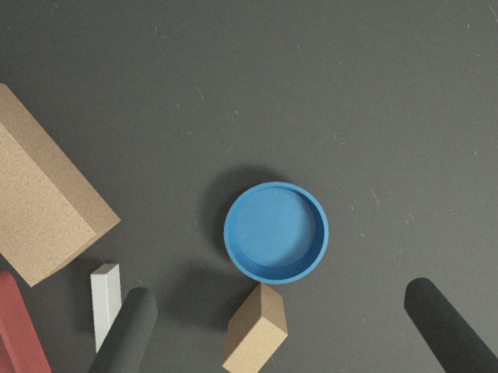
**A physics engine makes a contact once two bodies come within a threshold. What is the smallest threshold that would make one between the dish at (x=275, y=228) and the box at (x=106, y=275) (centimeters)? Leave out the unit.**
12

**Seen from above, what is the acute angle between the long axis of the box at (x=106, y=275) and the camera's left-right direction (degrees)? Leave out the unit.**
89

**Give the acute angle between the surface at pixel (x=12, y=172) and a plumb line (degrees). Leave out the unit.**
90

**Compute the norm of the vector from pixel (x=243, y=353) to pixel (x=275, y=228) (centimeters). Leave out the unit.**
12

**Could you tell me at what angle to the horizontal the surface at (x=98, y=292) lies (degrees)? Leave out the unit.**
0

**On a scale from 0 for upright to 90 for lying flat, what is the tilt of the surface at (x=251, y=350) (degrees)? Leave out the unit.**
90

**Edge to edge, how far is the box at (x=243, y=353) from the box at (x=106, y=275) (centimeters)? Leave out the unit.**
11

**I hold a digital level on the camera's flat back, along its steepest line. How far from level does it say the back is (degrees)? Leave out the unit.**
7

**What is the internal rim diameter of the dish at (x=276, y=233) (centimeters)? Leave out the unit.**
9

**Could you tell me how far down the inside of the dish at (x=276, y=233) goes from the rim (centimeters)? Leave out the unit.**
2

